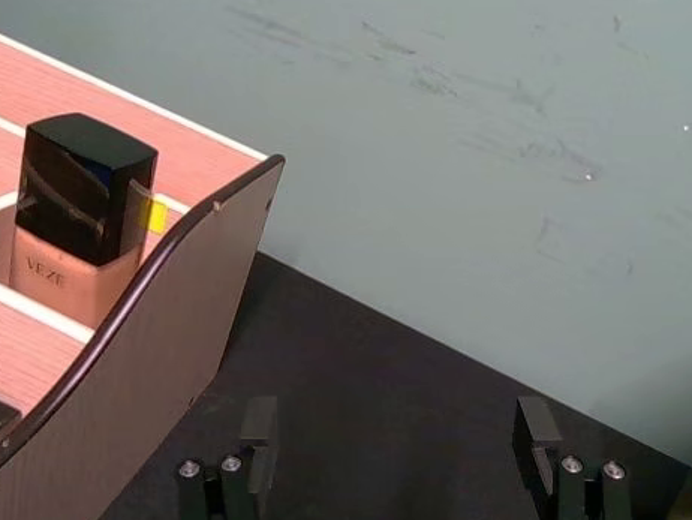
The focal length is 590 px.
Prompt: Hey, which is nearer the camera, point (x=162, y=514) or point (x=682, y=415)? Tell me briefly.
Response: Point (x=162, y=514) and point (x=682, y=415) differ in depth, and the closer of them is point (x=162, y=514).

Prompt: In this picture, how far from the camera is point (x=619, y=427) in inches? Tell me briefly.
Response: The z-distance from the camera to point (x=619, y=427) is 17.8 in.

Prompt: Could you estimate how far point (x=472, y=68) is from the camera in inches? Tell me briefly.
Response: From the lens, point (x=472, y=68) is about 14.9 in away.

